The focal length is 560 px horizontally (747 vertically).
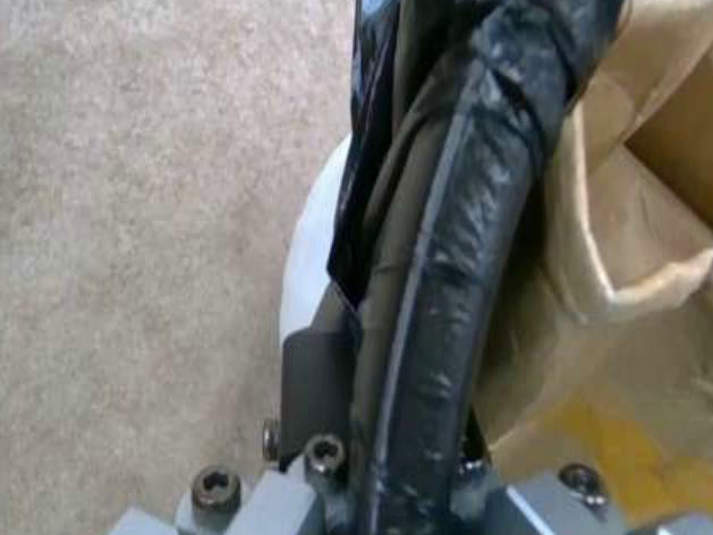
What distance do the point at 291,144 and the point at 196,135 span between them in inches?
2.98

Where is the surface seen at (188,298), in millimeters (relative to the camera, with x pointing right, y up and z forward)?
(-120, -17, 388)

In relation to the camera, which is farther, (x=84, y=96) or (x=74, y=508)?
(x=84, y=96)

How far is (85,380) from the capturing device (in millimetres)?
348

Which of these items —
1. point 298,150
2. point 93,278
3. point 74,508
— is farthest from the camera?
point 298,150

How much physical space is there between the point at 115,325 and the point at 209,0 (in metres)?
0.219

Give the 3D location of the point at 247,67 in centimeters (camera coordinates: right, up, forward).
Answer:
(-8.9, 12.2, 45.5)

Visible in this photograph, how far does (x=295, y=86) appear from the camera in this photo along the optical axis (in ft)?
1.529

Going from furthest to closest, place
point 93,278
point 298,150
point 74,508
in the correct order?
point 298,150, point 93,278, point 74,508

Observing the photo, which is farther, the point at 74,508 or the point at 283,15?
the point at 283,15

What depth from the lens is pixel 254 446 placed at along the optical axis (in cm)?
37.6

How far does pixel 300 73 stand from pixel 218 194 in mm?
113

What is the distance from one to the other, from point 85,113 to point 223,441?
0.673ft

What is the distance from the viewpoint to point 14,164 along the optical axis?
1.201ft

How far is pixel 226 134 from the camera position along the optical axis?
0.432 m

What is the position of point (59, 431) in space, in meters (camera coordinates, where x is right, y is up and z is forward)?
(-0.190, -0.078, 0.335)

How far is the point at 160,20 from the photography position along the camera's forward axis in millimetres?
436

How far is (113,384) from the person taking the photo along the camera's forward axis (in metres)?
0.354

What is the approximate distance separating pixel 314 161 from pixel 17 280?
228 mm

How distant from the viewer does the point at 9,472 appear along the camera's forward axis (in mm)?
318

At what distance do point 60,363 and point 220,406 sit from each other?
0.107m

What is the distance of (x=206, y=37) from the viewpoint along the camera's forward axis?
0.447 meters

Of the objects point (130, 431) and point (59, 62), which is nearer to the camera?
point (130, 431)
